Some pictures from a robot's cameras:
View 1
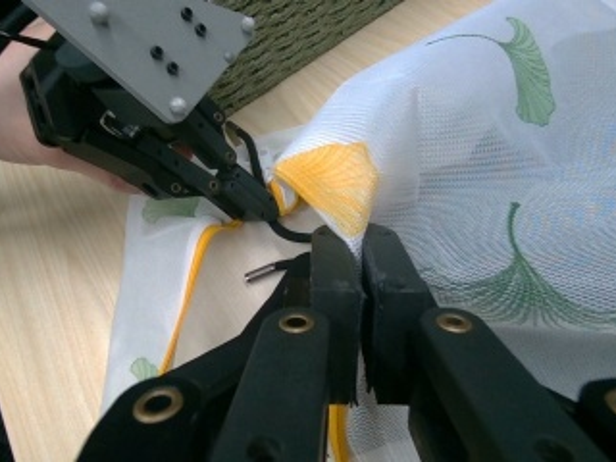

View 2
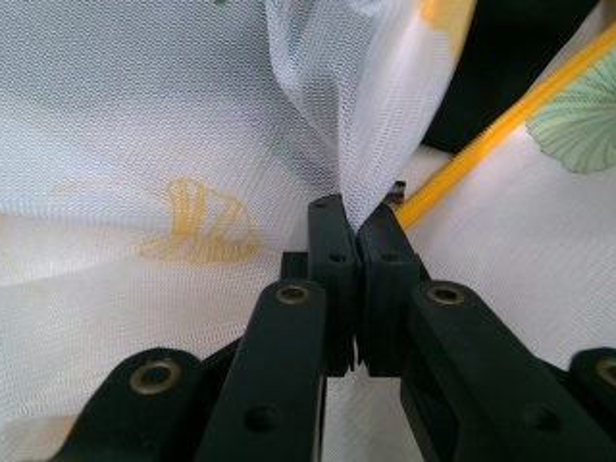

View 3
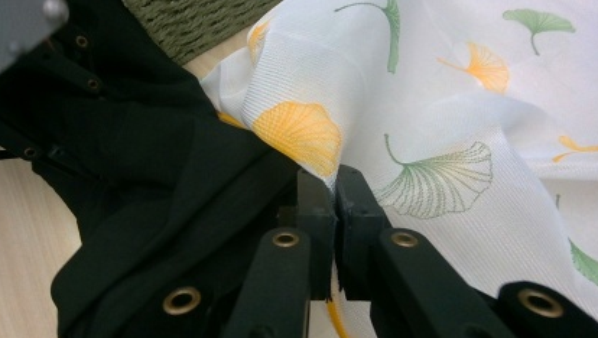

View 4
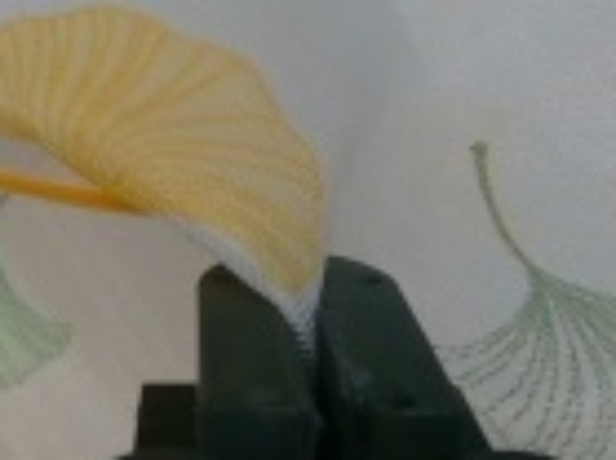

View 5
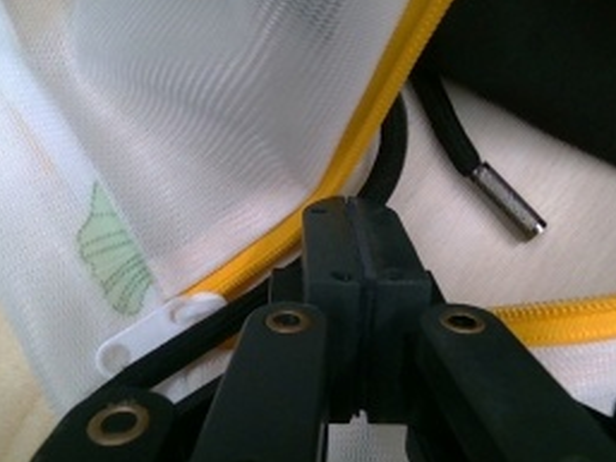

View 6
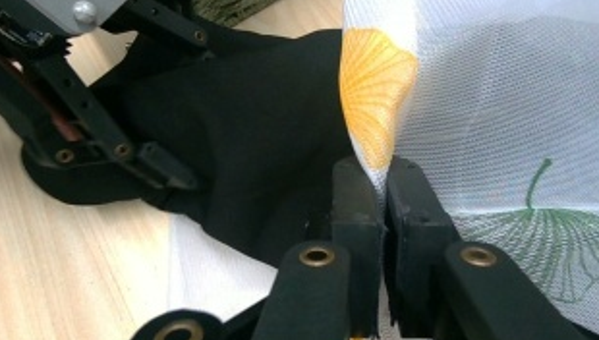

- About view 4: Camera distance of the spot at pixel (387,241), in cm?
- The camera is 20.3 cm from the spot at pixel (387,241).
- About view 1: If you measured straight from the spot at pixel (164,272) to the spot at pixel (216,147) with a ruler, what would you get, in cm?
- Approximately 9.3 cm.
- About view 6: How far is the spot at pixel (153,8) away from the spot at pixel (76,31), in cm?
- That's roughly 8.3 cm.
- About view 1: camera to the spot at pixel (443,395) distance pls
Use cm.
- Roughly 6.1 cm from the viewpoint.
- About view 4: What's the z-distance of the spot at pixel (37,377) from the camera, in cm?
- The camera is 18.6 cm from the spot at pixel (37,377).
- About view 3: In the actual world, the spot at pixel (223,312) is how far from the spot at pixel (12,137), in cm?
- Best guess: 17.9 cm.
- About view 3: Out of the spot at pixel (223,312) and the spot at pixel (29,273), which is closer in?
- The spot at pixel (223,312), I think.
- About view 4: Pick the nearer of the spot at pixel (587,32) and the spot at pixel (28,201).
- Going with the spot at pixel (28,201).
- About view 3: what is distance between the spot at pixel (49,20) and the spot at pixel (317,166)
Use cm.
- Around 9.7 cm, point to point.
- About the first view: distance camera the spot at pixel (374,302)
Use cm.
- 7.9 cm, roughly.
